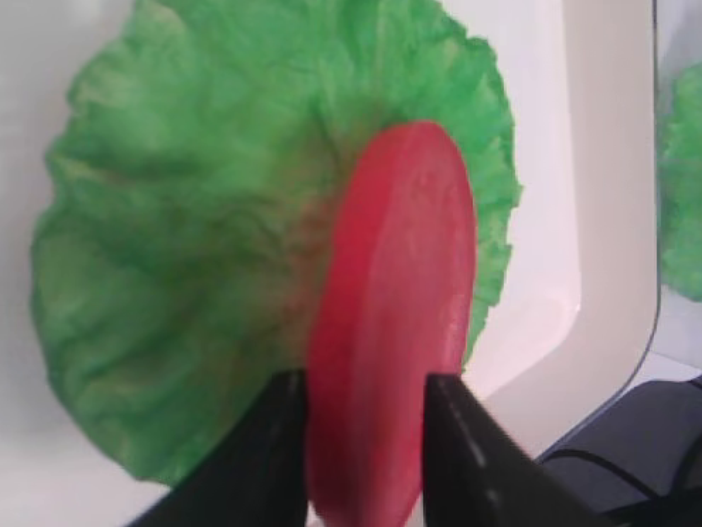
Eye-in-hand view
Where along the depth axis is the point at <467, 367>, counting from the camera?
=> 23.6 centimeters
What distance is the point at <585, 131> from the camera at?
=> 23.3 centimeters
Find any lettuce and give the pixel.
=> <194, 216>
